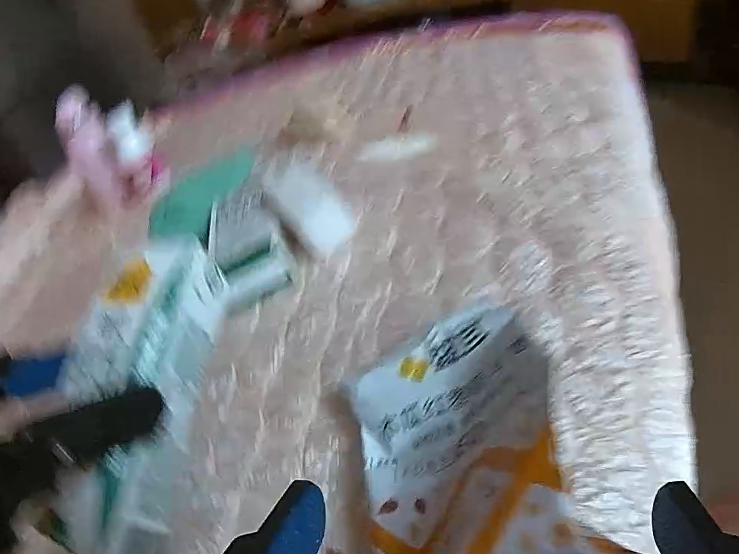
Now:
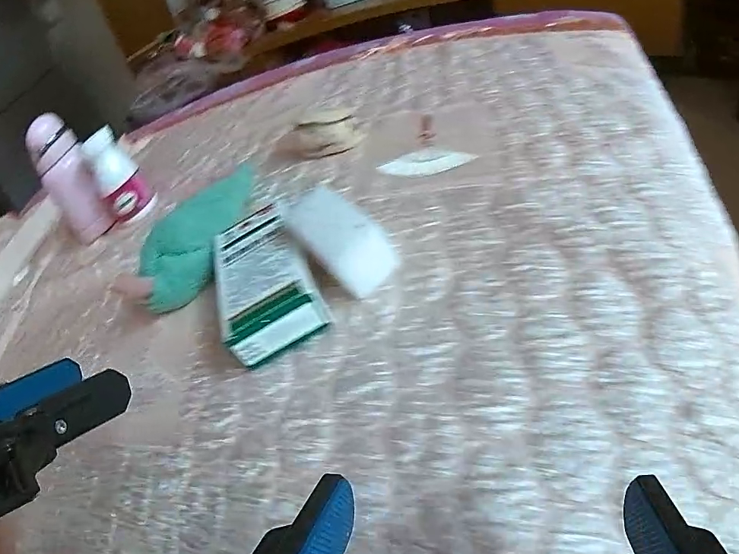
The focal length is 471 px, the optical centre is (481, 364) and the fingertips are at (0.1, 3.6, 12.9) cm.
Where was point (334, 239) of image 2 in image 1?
[301, 206]
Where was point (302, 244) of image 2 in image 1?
[278, 211]
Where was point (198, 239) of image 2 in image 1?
[199, 208]
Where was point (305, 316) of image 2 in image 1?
[273, 269]
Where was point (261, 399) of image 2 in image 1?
[231, 335]
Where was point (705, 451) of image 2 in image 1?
[586, 387]
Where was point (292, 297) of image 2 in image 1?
[265, 254]
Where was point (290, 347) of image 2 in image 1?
[260, 296]
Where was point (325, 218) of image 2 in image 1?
[298, 190]
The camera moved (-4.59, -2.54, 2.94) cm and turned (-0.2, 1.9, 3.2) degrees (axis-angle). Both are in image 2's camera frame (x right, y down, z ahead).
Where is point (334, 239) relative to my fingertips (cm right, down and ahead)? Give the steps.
In image 1: (301, 206)
Lens distortion: too large to triangulate
Depth by eye ≈ 20.8 cm
Right of the camera ≈ -6.9 cm
Down from the camera ≈ -5.8 cm
Offset = (right, down, depth) − fingertips = (-6.9, -5.8, 20.8) − (0.1, 3.6, 12.9) = (-7.0, -9.4, 7.9) cm
Would closing now pinch that exact spot? no
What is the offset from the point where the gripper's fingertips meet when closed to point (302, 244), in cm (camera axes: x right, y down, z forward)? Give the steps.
In image 1: (278, 211)
Lens distortion: too large to triangulate
Depth by eye ≈ 22.5 cm
Right of the camera ≈ -9.2 cm
Down from the camera ≈ -6.2 cm
Offset = (right, down, depth) − fingertips = (-9.2, -6.2, 22.5) − (0.1, 3.6, 12.9) = (-9.3, -9.8, 9.6) cm
Would closing now pinch that exact spot? no
